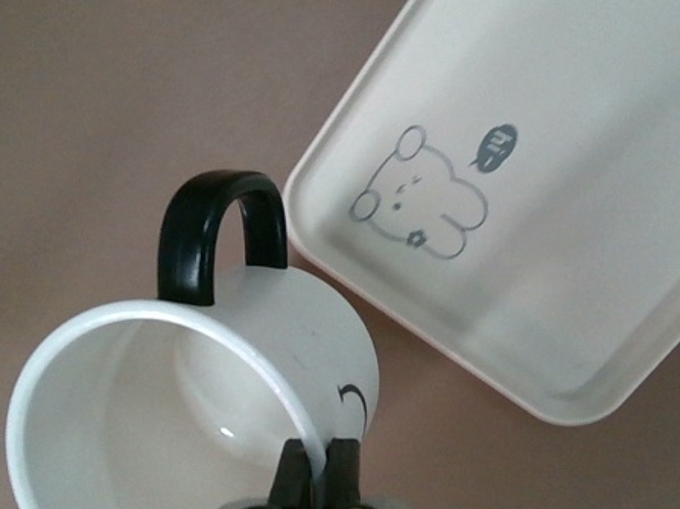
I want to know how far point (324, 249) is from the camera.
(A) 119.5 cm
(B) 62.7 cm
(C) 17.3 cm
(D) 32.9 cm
D
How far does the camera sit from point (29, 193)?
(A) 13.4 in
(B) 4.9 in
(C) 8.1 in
A
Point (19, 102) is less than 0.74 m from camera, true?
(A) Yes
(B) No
A
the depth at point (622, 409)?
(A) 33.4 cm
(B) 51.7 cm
A
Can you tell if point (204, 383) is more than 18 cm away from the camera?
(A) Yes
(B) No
A
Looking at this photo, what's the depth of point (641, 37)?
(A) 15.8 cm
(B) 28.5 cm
B
